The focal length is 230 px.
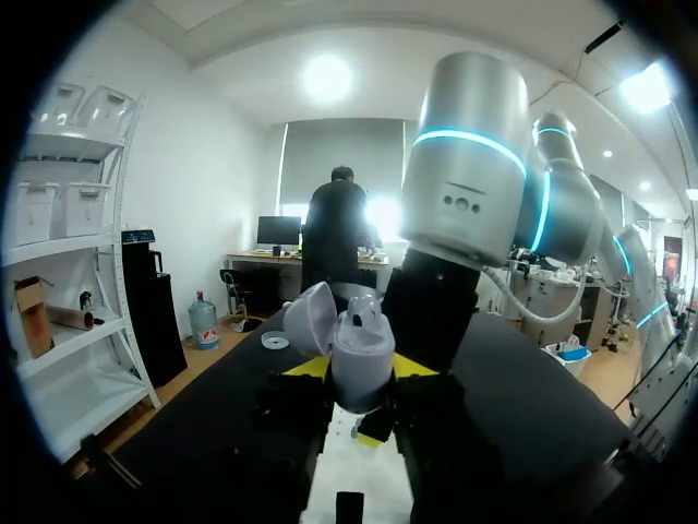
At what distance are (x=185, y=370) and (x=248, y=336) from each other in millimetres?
1399

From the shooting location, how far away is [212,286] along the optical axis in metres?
2.00

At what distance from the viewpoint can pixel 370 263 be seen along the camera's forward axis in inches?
77.92

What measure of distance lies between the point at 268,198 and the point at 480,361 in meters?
2.98

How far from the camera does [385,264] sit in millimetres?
1983

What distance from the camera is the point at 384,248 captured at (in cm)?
259.0

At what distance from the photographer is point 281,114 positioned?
7.519 ft

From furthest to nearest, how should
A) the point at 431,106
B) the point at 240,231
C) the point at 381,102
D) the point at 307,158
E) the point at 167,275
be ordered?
the point at 307,158 → the point at 240,231 → the point at 381,102 → the point at 167,275 → the point at 431,106

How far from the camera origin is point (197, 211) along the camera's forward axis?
1.72 metres

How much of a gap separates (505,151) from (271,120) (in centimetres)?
323.4

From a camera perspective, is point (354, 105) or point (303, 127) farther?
point (303, 127)

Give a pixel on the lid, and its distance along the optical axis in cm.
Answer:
(309, 319), 9.8 cm

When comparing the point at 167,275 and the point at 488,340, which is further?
the point at 167,275

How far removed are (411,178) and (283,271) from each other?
2.56 m

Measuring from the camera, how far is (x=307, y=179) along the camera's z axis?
2655 millimetres

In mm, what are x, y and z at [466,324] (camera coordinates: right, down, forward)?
(75, 40, 146)

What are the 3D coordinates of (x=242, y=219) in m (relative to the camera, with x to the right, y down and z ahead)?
(-1.374, -0.556, 2.417)

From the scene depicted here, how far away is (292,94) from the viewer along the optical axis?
6.156 feet
